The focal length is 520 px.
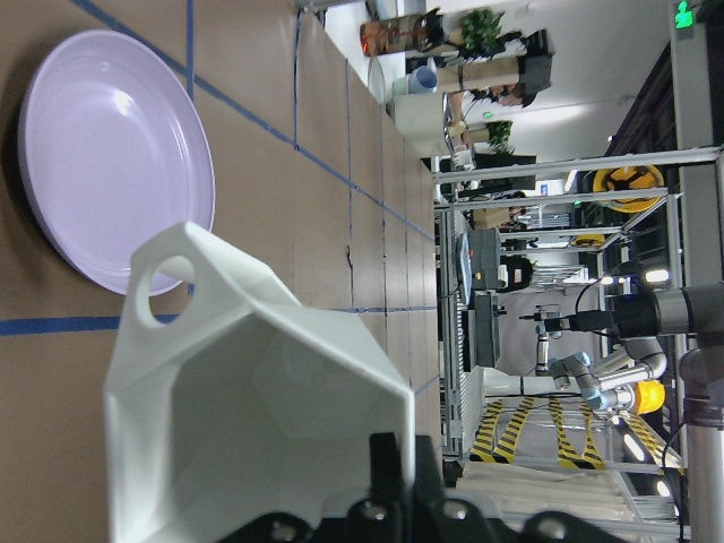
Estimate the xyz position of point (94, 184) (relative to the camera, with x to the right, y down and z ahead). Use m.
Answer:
(-0.198, -0.062, 0.379)

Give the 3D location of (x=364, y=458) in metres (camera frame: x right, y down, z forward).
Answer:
(-0.001, 0.064, 0.179)

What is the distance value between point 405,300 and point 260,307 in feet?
4.122

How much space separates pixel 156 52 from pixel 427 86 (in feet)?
4.160

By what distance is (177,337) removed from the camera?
136 mm

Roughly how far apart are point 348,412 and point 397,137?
1248 millimetres

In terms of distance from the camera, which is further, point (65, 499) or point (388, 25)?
point (388, 25)

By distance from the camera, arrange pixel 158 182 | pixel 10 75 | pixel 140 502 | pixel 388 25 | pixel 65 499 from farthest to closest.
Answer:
pixel 388 25, pixel 158 182, pixel 65 499, pixel 10 75, pixel 140 502

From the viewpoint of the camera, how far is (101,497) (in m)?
0.382

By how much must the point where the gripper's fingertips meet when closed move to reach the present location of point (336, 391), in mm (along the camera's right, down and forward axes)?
(-23, -14, 33)

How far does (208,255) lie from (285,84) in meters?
0.620

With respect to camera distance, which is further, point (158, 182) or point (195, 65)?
point (195, 65)

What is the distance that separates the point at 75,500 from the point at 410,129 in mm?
1326

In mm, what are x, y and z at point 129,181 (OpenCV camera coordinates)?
(-188, -71, 414)

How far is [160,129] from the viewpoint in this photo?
44.8cm

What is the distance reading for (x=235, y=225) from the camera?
0.575 m

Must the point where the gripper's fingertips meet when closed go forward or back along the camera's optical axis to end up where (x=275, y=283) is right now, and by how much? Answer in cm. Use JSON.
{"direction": "forward", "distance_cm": 3.5}

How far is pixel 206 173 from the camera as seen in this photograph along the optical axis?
48.8 cm

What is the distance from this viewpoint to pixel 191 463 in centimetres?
16.7

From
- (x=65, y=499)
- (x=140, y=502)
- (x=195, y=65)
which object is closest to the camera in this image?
(x=140, y=502)

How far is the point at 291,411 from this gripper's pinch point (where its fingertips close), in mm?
58

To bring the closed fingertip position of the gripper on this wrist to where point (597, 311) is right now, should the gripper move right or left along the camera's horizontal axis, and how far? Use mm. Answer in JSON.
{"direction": "right", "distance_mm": 346}

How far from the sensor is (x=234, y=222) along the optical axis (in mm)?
573

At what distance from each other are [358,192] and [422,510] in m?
0.921

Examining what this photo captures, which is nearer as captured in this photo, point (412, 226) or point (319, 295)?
point (319, 295)

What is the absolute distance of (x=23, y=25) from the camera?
33.3cm

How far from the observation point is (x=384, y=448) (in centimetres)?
14.5
